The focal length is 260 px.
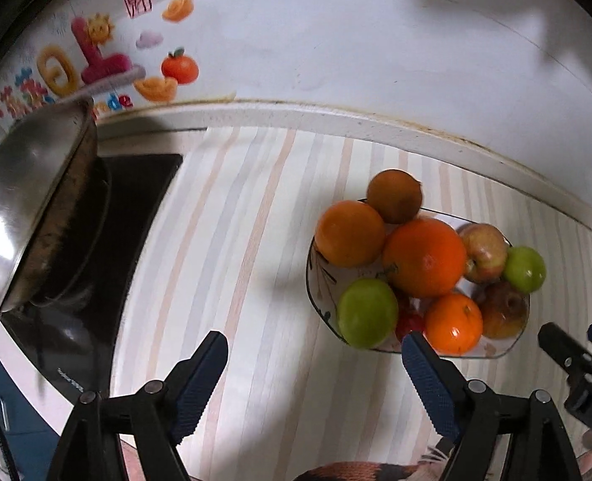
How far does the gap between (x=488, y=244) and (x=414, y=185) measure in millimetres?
98

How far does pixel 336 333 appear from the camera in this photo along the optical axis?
0.706 ft

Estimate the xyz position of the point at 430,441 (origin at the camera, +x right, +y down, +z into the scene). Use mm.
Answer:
(144, 216, 184)

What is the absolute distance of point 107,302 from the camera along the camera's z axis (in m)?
0.26

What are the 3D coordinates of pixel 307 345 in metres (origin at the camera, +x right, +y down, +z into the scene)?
(0.010, 0.104, 0.239)

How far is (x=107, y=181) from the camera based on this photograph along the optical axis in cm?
27.0

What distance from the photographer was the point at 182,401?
0.07 m

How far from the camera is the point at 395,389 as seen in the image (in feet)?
0.70

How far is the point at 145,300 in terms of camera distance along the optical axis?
10.44 inches

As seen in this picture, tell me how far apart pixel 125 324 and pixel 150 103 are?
347 mm

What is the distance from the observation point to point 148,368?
0.23 metres

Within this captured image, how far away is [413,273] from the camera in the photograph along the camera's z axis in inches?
7.74

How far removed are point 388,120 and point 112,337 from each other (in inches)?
17.77

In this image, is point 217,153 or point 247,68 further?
point 217,153

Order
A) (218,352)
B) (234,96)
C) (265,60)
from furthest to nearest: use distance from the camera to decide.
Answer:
(234,96), (265,60), (218,352)

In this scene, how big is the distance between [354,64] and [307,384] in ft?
1.16

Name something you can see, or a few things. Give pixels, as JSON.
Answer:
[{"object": "steel pan", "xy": [22, 213]}]
